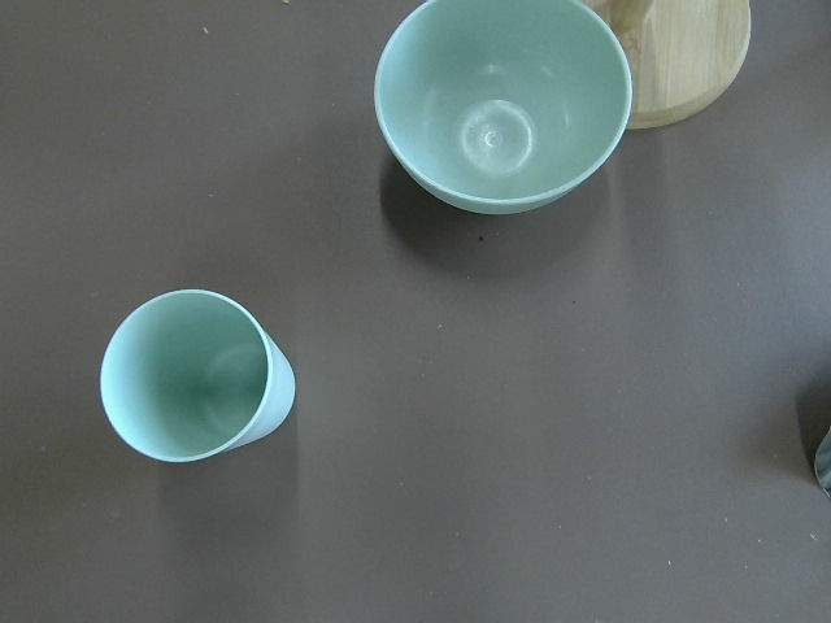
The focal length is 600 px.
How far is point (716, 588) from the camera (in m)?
0.307
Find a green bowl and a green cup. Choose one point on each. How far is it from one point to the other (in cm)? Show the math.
Green bowl: at (503, 97), depth ≈ 36.5 cm
Green cup: at (198, 383), depth ≈ 34.0 cm
Offset in the image plane ≈ 24.5 cm
Depth offset = 36.5 − 34.0 = 2.5 cm
Distance = √(offset in the image plane² + depth offset²) = √(24.5² + 2.5²) = 24.6 cm
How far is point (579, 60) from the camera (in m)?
0.337
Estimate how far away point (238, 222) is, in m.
0.369
